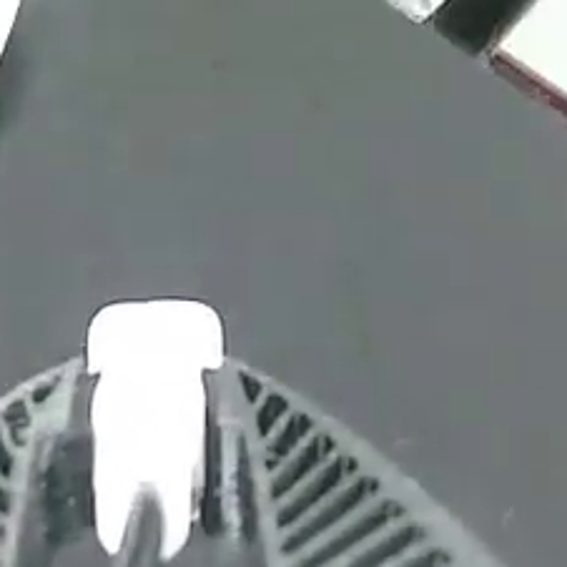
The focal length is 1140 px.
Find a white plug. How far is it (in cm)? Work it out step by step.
Pixel: (151, 450)
Opposite edges: (91, 429), (204, 429)
Apparent span = 204 - 91 = 113 px
Real span ~ 1.2 cm
Depth = focal length * real span / apparent span = 1140 * 1.2 / 113 = 12.1 cm
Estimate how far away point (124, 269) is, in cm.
26.8
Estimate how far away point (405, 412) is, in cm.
28.0
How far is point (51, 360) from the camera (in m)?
0.243
